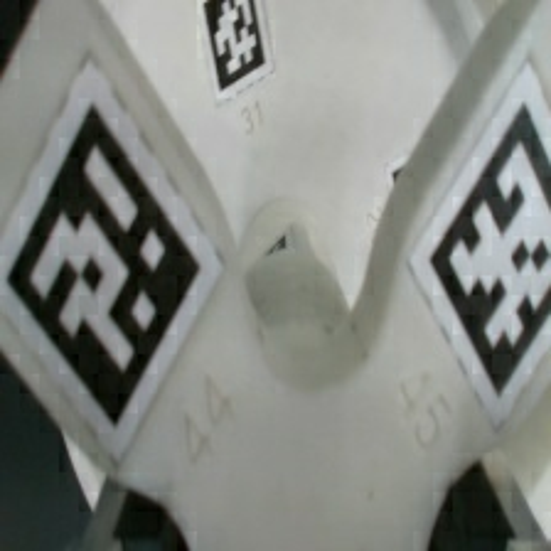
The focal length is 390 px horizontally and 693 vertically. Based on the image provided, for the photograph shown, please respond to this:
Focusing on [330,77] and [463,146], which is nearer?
[463,146]

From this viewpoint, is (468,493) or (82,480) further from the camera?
(82,480)

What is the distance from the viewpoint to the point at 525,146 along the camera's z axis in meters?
0.054

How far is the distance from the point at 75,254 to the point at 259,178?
0.120 meters

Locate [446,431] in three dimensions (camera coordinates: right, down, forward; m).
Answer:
(0.025, 0.014, 0.059)

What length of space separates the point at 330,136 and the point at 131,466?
127 millimetres

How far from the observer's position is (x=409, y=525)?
0.062 m

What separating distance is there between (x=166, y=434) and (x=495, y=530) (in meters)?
0.052

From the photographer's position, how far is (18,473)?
0.612 feet

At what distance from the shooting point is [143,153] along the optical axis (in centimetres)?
5.0

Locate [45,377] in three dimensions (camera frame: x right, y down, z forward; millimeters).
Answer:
(-32, 8, 53)

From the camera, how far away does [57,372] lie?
53 mm

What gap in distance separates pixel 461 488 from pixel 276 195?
0.385 ft

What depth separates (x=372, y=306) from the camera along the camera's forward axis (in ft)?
0.200

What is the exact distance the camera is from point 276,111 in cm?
16.4

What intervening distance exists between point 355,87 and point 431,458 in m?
0.120

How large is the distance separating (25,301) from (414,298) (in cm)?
5.3

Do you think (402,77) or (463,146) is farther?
(402,77)

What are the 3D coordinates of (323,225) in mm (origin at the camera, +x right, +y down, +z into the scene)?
(18, -11, 161)

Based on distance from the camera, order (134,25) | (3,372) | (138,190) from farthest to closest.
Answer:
1. (3,372)
2. (134,25)
3. (138,190)

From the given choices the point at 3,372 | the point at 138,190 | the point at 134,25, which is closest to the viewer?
the point at 138,190

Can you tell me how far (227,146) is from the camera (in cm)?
16.6

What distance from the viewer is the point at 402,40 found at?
16.1cm
